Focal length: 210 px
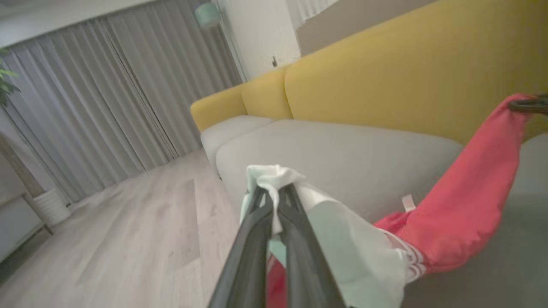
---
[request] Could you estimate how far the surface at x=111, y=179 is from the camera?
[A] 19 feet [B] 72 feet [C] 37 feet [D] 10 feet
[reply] [D] 10 feet
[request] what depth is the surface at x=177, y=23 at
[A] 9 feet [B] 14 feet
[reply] [A] 9 feet
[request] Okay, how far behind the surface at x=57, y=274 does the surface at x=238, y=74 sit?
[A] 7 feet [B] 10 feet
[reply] [A] 7 feet
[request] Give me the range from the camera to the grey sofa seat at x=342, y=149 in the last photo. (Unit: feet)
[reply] 2 feet
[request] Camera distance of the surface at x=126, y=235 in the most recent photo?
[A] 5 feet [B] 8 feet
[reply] [A] 5 feet
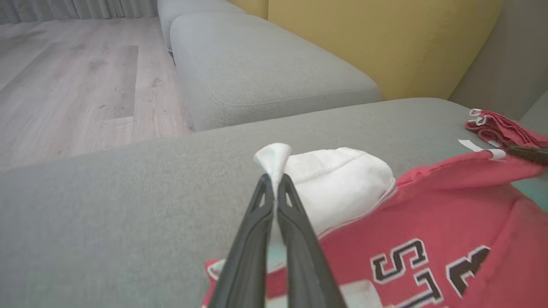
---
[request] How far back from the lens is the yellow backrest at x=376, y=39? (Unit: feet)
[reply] 2 feet
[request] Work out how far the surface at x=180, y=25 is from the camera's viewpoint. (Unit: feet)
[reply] 3 feet
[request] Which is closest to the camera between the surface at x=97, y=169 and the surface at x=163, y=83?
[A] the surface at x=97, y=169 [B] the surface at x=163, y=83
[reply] [A] the surface at x=97, y=169
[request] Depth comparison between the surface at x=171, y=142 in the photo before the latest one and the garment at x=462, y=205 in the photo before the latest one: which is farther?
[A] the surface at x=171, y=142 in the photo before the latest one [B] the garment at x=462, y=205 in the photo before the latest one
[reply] [A] the surface at x=171, y=142 in the photo before the latest one
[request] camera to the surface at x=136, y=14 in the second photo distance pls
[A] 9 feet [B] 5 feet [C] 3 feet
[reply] [A] 9 feet
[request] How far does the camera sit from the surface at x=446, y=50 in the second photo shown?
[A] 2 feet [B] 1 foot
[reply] [A] 2 feet
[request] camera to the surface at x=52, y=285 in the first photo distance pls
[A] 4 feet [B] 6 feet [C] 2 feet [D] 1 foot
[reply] [A] 4 feet
